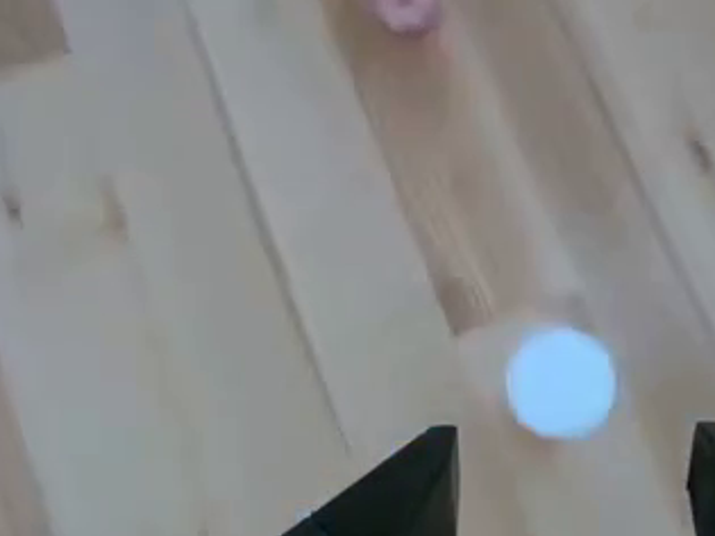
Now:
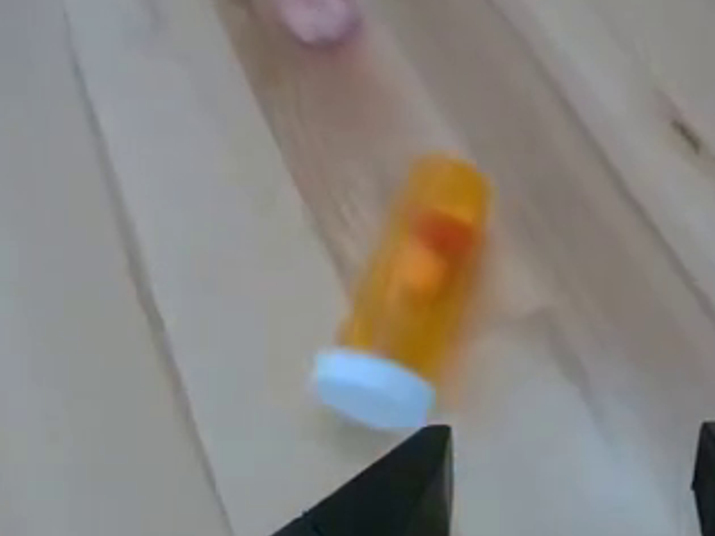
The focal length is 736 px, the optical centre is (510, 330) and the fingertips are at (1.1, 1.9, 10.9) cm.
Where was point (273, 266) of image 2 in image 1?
[368, 233]
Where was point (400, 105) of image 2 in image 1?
[470, 96]
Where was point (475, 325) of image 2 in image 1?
[520, 299]
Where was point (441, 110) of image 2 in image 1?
[504, 105]
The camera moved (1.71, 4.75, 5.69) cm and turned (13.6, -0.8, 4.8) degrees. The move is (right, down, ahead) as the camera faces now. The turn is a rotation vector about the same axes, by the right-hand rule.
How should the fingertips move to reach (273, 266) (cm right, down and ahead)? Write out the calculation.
Same point in image 1: (368, 233)
Lens distortion: small
With the camera's turn undone = (368, 233) rotated by (-13.6, 0.8, -4.8) degrees = (379, 420)
Parallax in y = 420 - 266 = 154 px
Pixels from centre = 420 - 330 = 90 px
Depth = (focal length * move down - pixels from centre * move ahead) / parallax = (736 * 4.75 - 90 * 5.69) / 154 = (3496 - 512.1) / 154 = 2983.9 / 154 = 19.4 cm
Right of the camera = (x - centre x) * depth / focal length = (273 - 510) * 19.4 / 736 = -6.2 cm
Down from the camera = (y - centre y) * depth / focal length = (266 - 330) * 19.4 / 736 = -1.7 cm
From the fingertips = (right, down, depth) - fingertips = (-6.2, -1.7, 19.4) - (1.1, 1.9, 10.9) = (-7.3, -3.6, 8.5) cm
Between the fingers? no
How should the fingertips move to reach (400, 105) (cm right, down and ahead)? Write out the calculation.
Same point in image 1: (470, 96)
Lens distortion: small
With the camera's turn undone = (470, 96) rotated by (-13.6, 0.8, -4.8) degrees = (470, 281)
Parallax in y = 281 - 105 = 176 px
Pixels from centre = 281 - 330 = -49 px
Depth = (focal length * move down - pixels from centre * move ahead) / parallax = (736 * 4.75 - (-49) * 5.69) / 176 = (3496 - (-278.81)) / 176 = 3774.81 / 176 = 21.4 cm
Right of the camera = (x - centre x) * depth / focal length = (400 - 510) * 21.4 / 736 = -3.2 cm
Down from the camera = (y - centre y) * depth / focal length = (105 - 330) * 21.4 / 736 = -6.5 cm
From the fingertips = (right, down, depth) - fingertips = (-3.2, -6.5, 21.4) - (1.1, 1.9, 10.9) = (-4.3, -8.4, 10.5) cm
Between the fingers? no
